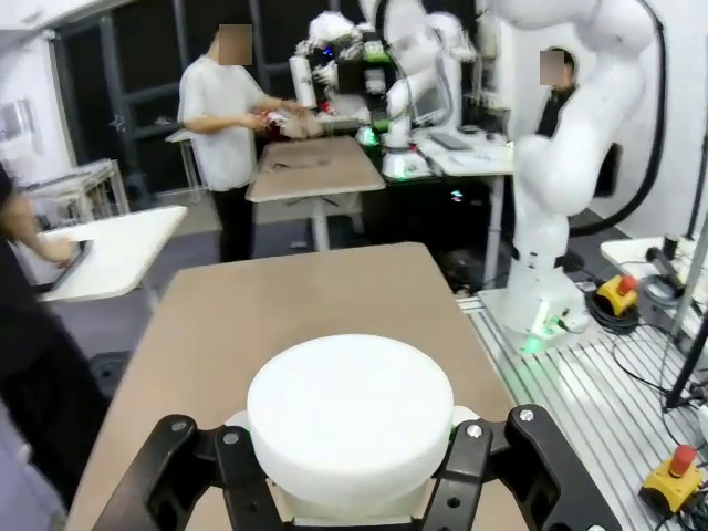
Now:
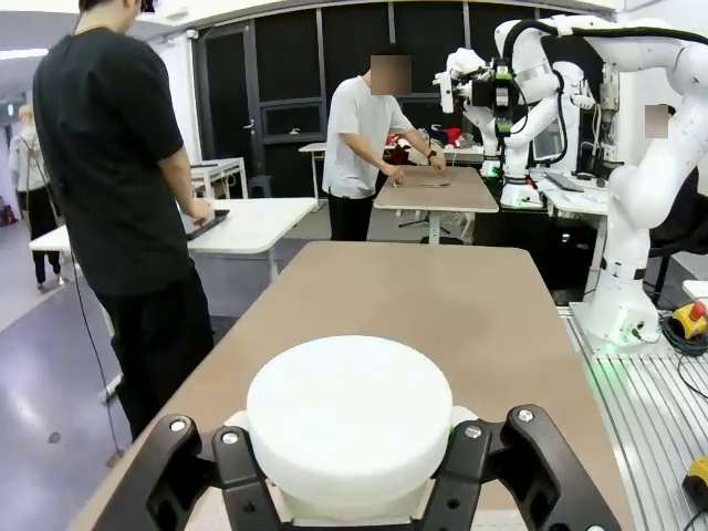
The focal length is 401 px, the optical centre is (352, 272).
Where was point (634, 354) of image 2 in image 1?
[563, 346]
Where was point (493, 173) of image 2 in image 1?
[374, 141]
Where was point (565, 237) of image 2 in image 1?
[457, 196]
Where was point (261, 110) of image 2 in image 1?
[127, 104]
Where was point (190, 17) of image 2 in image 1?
[45, 16]
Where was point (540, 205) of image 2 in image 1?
[428, 173]
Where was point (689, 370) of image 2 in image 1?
[625, 352]
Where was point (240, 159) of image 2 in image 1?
[113, 162]
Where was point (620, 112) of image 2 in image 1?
[500, 57]
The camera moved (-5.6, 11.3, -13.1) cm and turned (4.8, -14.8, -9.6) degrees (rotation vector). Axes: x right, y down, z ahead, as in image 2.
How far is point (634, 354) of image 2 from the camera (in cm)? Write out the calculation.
In image 1: (563, 346)
Lens distortion: too large to triangulate
Estimated depth ≈ 74.5 cm
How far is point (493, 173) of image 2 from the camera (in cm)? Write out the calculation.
In image 1: (374, 141)
Lens distortion: too large to triangulate
Estimated depth ≈ 247.9 cm
